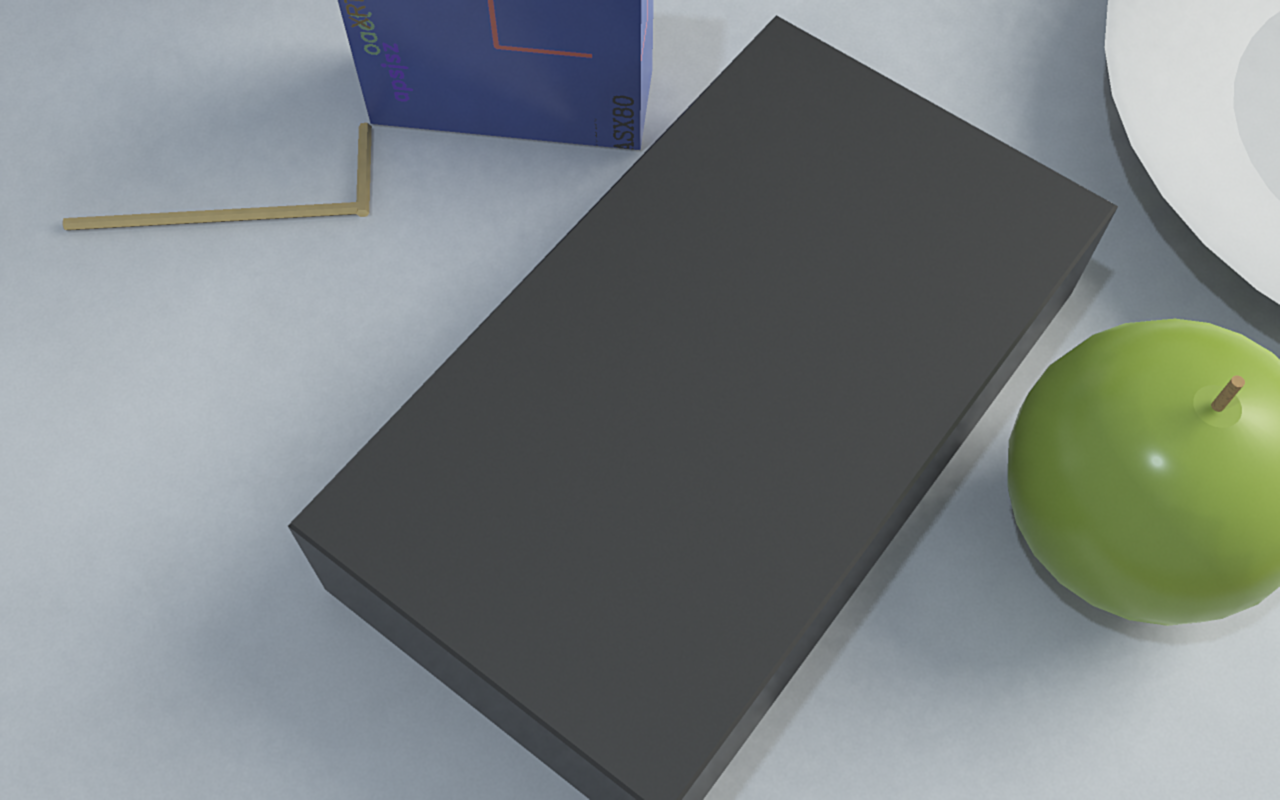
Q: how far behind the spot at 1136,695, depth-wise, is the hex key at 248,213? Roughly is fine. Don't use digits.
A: six centimetres
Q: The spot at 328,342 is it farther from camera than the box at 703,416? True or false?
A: true
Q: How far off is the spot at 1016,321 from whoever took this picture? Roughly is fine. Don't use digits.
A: thirty centimetres
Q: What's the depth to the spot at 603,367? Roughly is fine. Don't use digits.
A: twenty-nine centimetres
